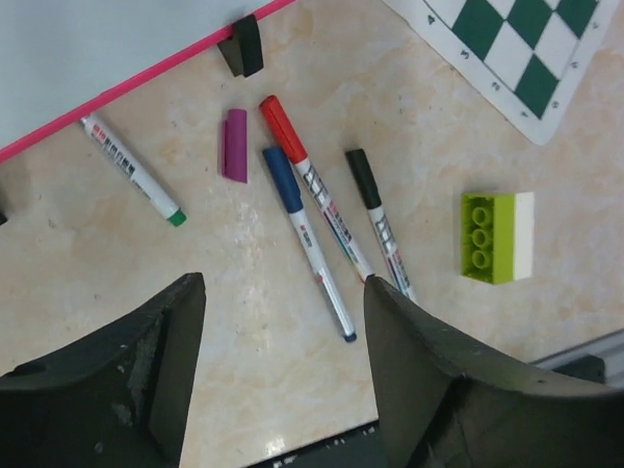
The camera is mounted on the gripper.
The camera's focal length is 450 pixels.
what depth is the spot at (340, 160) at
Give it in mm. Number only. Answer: 294
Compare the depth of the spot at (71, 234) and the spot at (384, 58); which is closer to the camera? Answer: spot at (71, 234)
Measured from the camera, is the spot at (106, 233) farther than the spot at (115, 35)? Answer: Yes
